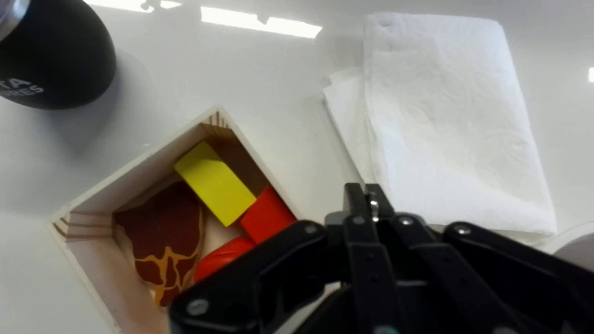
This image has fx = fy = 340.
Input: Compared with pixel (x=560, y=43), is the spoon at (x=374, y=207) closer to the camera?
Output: yes
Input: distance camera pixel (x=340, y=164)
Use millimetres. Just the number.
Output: 280
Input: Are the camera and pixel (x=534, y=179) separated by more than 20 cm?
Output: yes
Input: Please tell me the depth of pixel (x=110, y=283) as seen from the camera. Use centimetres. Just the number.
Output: 22.4
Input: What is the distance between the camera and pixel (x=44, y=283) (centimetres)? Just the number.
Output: 26.3
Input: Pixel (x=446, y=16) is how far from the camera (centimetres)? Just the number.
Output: 28.2
